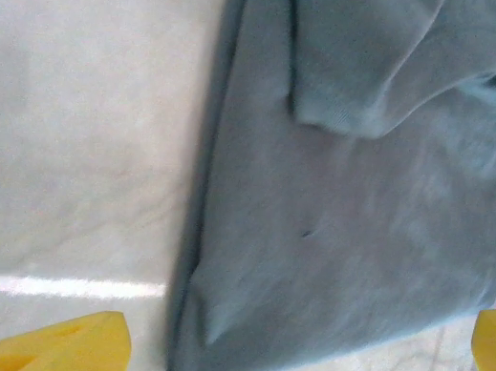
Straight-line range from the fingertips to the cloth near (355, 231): 11.6 cm.
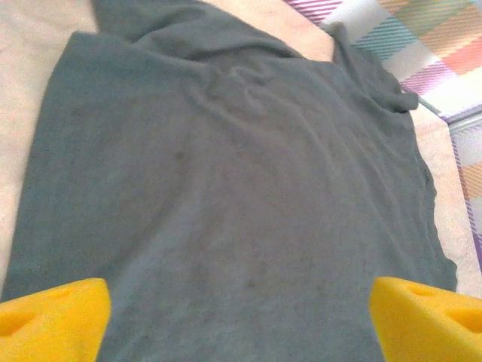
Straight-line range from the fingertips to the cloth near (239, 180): 23.0 cm.
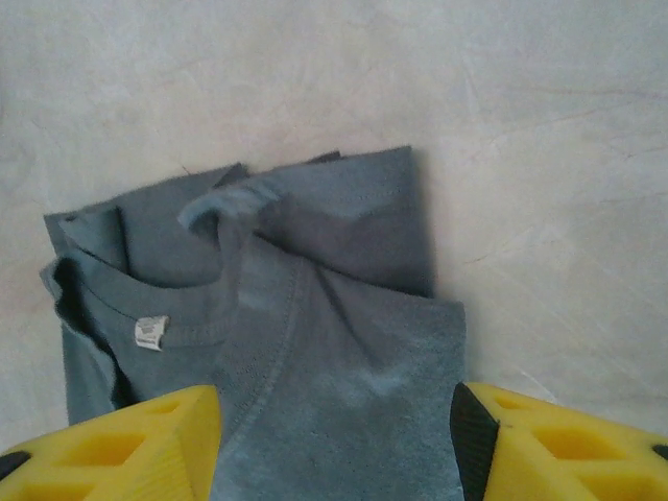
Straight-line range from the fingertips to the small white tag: 16.8 cm.
